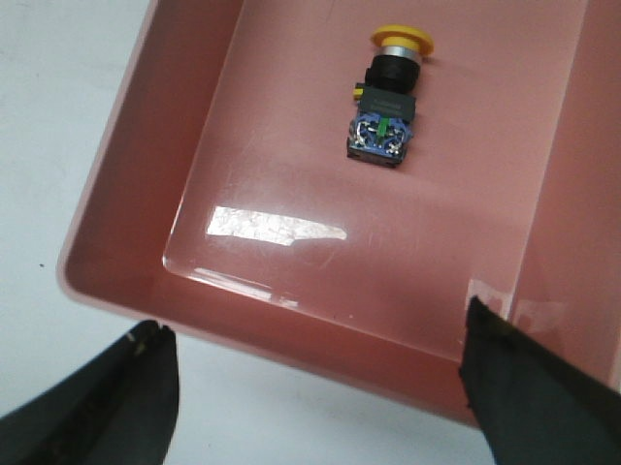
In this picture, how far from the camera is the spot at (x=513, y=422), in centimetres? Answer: 9.0 cm
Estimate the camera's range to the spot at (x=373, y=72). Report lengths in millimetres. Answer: 289 mm
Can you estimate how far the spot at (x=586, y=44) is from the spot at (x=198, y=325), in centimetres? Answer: 28.5 cm
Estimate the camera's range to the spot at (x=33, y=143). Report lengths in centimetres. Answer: 31.9 cm
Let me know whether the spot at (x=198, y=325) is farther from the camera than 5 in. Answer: yes
